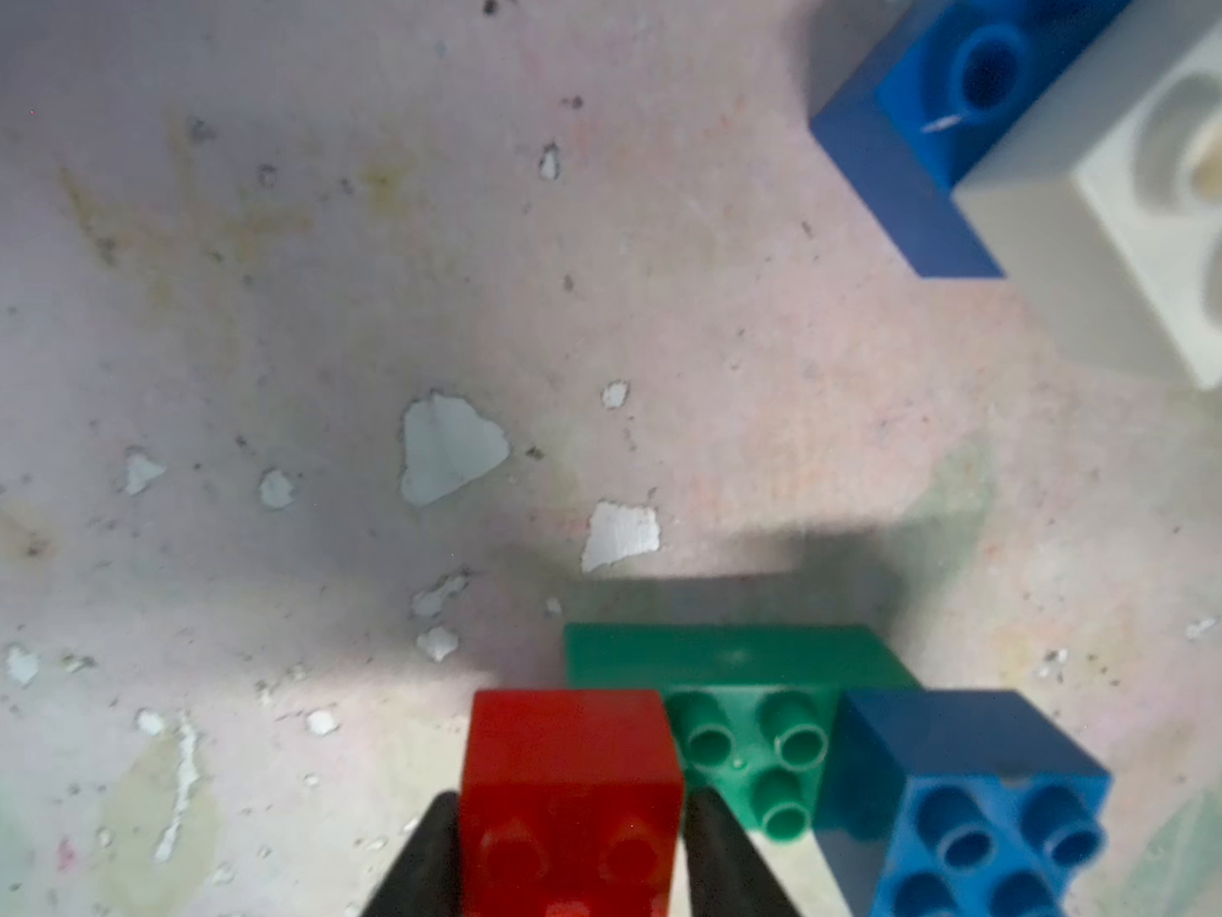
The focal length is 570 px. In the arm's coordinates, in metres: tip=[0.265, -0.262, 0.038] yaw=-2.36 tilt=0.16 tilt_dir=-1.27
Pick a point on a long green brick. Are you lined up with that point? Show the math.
Long green brick: pixel (739, 703)
Where the gripper would land: (575, 797)
Error right in the picture ≈ 0.029 m
Error up in the picture ≈ 0.012 m
Picture right, in the arm's axes = (cos(yaw), sin(yaw)) = (cos(-2.36), sin(-2.36)) = (-0.710, -0.704)
Picture up, in the arm's axes = (-sin(yaw), cos(yaw)) = (0.704, -0.710)
Move = error right × picture right + error up × picture up = 0.029 × (-0.710, -0.704) + 0.012 × (0.704, -0.710) = (-0.012, -0.029) m
Goal = tip + move = (0.265, -0.262) + (-0.012, -0.029) = (0.253, -0.291) m
Length of the move = √((-0.012)² + (-0.029)²) = 0.031 m
Lined up (within 0.02 m)? 0.031 ≥ 0.02, so no
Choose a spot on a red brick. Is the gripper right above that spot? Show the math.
Red brick: pixel (570, 774)
Where the gripper would land: (575, 797)
Error right in the picture ≈ -0.001 m
Error up in the picture ≈ 0.017 m
Picture right, in the arm's axes = (cos(yaw), sin(yaw)) = (cos(-2.36), sin(-2.36)) = (-0.710, -0.704)
Picture up, in the arm's axes = (-sin(yaw), cos(yaw)) = (0.704, -0.710)
Move = error right × picture right + error up × picture up = -0.001 × (-0.710, -0.704) + 0.017 × (0.704, -0.710) = (0.013, -0.011) m
Goal = tip + move = (0.265, -0.262) + (0.013, -0.011) = (0.278, -0.273) m
Length of the move = √(0.013² + (-0.011)²) = 0.017 m
Lined up (within 0.02 m)? 0.017 < 0.02, so yes
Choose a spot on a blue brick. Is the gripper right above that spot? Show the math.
Blue brick: pixel (959, 809)
Where the gripper would land: (575, 797)
Error right in the picture ≈ 0.054 m
Error up in the picture ≈ 0.010 m (measured parallel to the ground, though from here the point appears below the landing spot)
Picture right, in the arm's axes = (cos(yaw), sin(yaw)) = (cos(-2.36), sin(-2.36)) = (-0.710, -0.704)
Picture up, in the arm's axes = (-sin(yaw), cos(yaw)) = (0.704, -0.710)
Move = error right × picture right + error up × picture up = 0.054 × (-0.710, -0.704) + 0.010 × (0.704, -0.710) = (-0.031, -0.045) m
Goal = tip + move = (0.265, -0.262) + (-0.031, -0.045) = (0.234, -0.307) m
Length of the move = √((-0.031)² + (-0.045)²) = 0.055 m
Lined up (within 0.02 m)? 0.055 ≥ 0.02, so no
